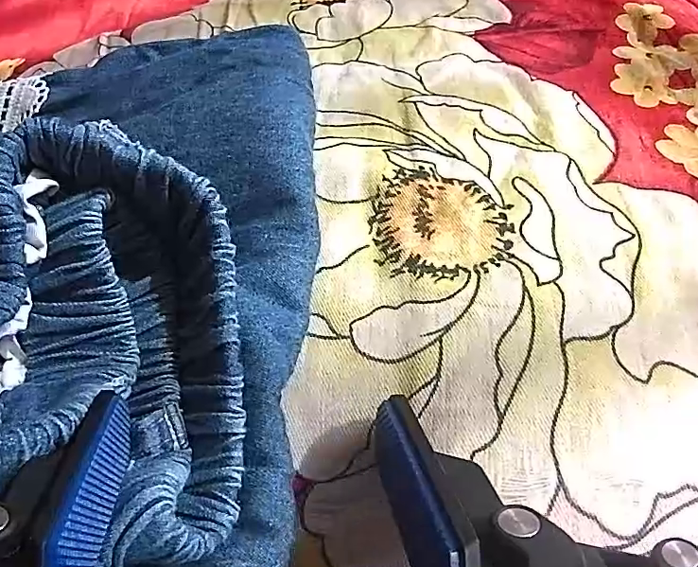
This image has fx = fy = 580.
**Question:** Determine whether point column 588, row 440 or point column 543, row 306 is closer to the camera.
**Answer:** Point column 588, row 440

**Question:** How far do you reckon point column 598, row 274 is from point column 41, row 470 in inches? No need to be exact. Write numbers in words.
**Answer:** Five inches

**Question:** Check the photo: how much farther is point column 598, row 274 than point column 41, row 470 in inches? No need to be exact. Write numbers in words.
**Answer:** Two inches

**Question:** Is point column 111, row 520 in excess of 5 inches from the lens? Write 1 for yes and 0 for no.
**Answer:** 0

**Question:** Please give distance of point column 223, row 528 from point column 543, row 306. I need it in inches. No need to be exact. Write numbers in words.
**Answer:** Three inches

